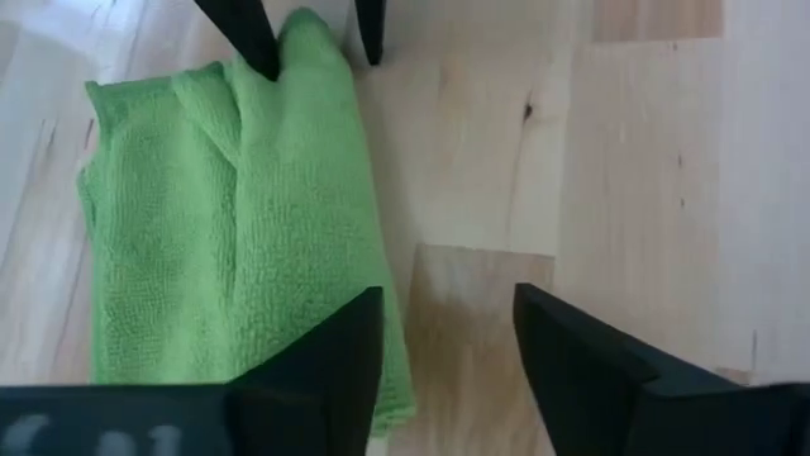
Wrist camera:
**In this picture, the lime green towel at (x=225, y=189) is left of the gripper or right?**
Left

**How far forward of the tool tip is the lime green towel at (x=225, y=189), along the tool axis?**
56 mm

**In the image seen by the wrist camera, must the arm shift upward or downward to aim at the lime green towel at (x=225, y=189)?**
Up

